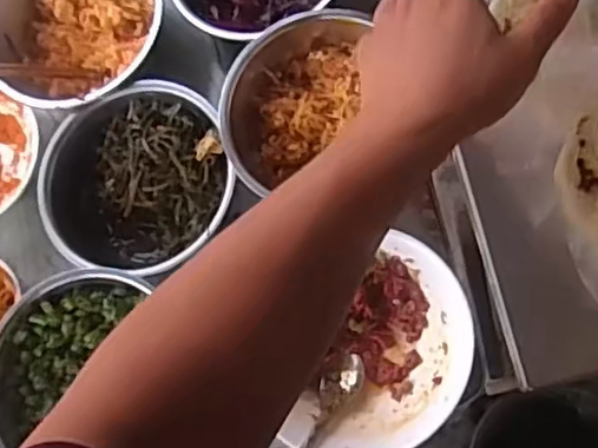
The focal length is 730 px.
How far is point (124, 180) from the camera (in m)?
0.739
